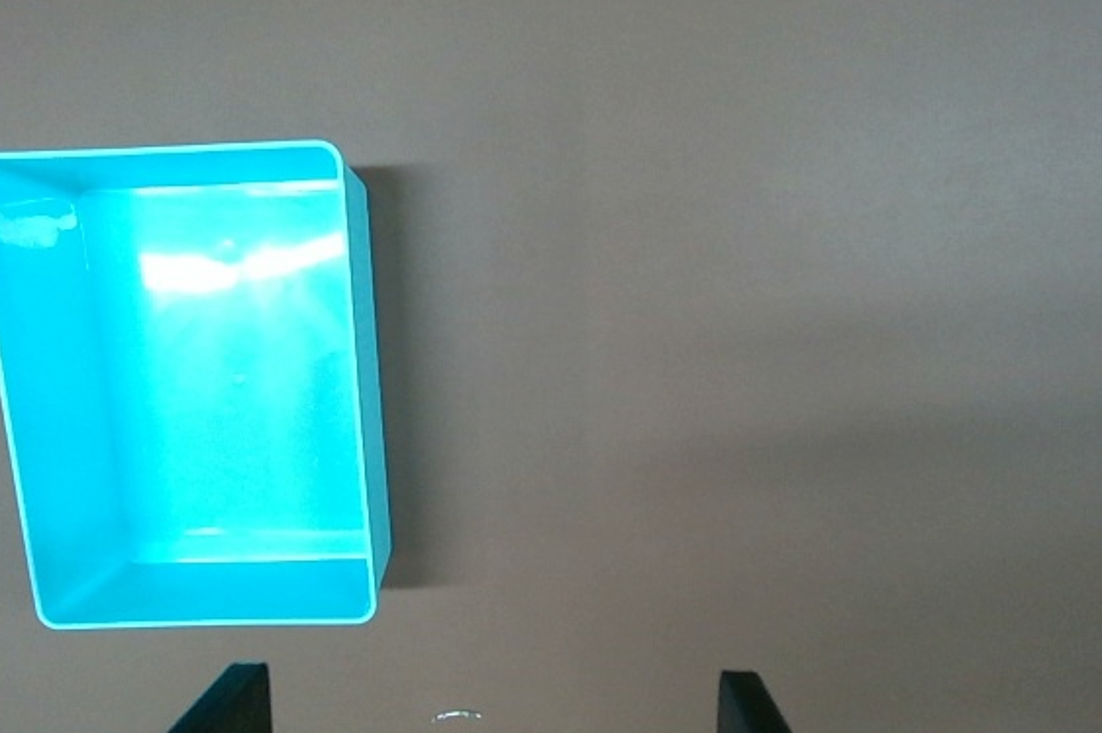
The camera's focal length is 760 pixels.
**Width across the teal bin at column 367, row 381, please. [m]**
0.258 m

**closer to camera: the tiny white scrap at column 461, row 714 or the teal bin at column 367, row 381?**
the teal bin

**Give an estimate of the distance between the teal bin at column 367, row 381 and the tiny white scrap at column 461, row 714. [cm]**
30.3 cm

